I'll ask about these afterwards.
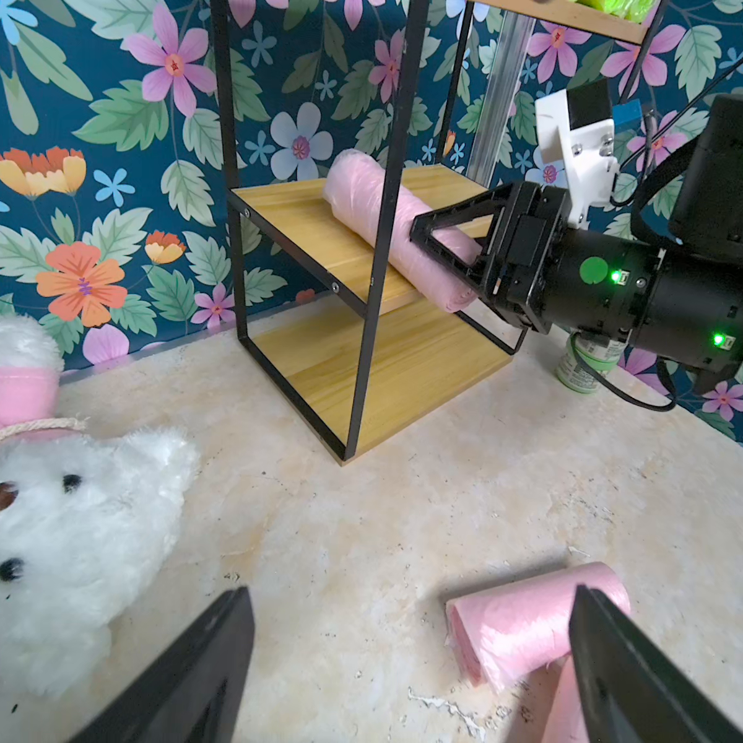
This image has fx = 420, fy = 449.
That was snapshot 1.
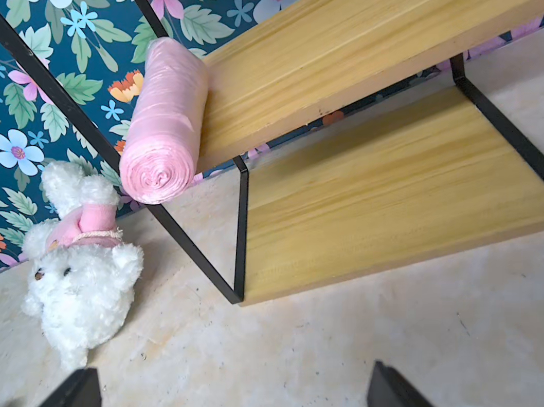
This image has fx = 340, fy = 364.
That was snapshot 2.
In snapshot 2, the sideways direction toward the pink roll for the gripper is left.
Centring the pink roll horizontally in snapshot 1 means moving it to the left.
